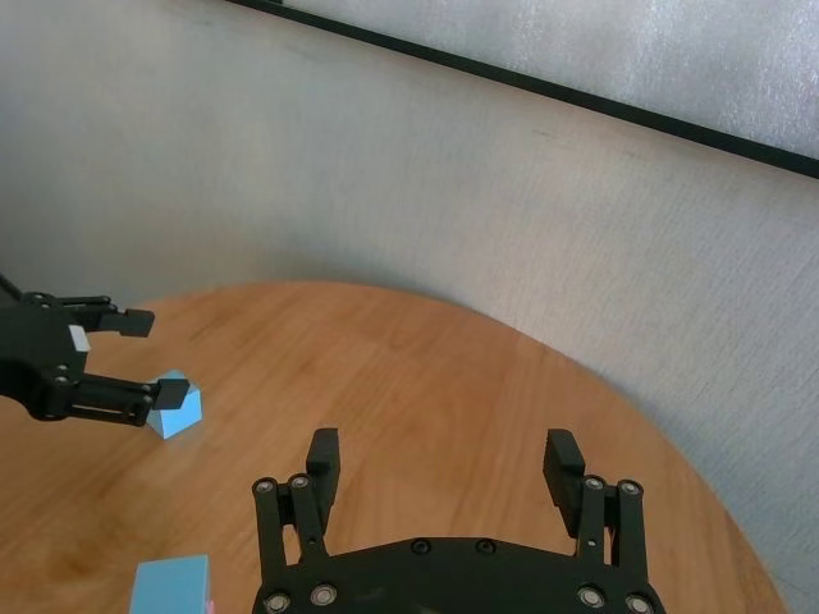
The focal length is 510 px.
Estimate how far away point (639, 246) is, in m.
0.45
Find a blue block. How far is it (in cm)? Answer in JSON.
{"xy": [172, 585], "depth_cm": 22.4}
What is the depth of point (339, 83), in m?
0.57
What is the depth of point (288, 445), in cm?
37.4
